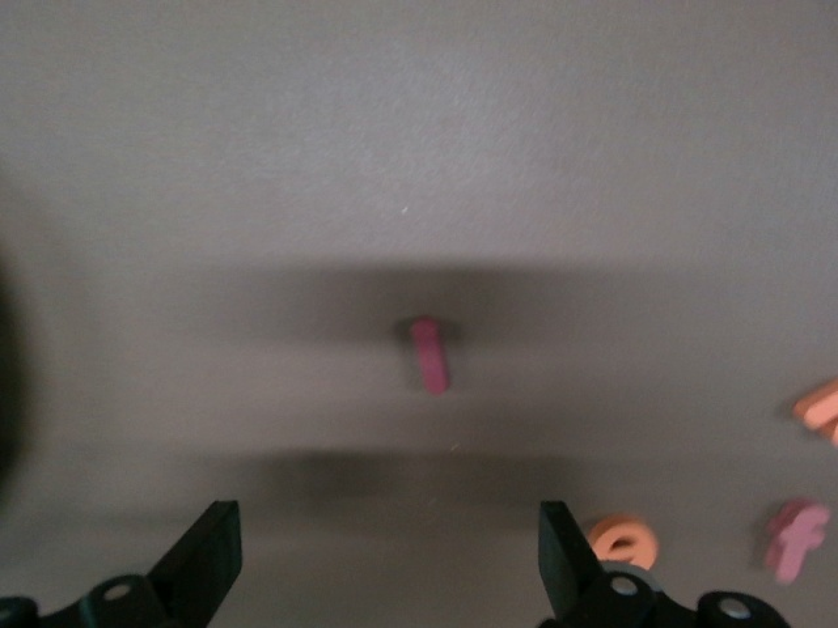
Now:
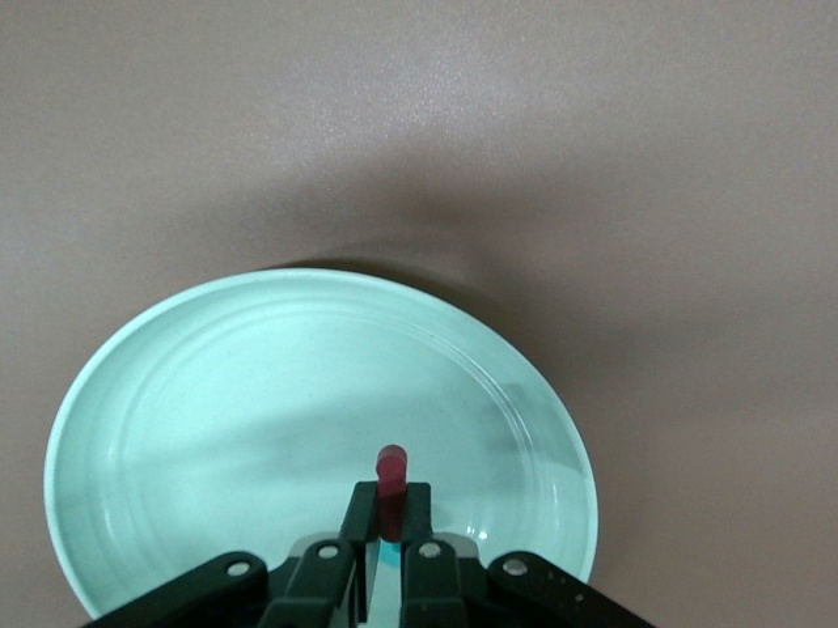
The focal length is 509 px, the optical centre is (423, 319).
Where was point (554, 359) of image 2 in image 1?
[18, 269]
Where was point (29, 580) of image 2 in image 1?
out of view
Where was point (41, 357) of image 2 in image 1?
out of view
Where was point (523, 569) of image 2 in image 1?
on the gripper
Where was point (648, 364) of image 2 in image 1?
[111, 303]
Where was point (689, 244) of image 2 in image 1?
[158, 192]
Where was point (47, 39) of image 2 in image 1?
out of view
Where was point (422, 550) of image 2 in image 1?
on the gripper
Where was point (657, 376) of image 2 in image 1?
[120, 318]
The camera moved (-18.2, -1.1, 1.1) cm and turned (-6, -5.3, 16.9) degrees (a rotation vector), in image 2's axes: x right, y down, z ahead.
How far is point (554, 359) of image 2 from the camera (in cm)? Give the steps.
In image 1: (18, 269)
Lens distortion: small
With the camera's turn undone = (18, 269) rotated by (6, 5.3, -16.9) degrees = (83, 327)
Shift in x = 83 - 554 = -471 px
Pixels from centre = 83 - 423 = -340 px
Depth = (focal length * move right - pixels from centre * move ahead) / shift = (509 * (-18.2) - (-340) * 1.1) / (-471) = (-9263.8 - (-374)) / (-471) = -8889.8 / (-471) = 18.9 cm
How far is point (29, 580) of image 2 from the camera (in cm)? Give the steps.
In image 1: out of view, so can't triangulate
Depth by eye: about 22.3 cm
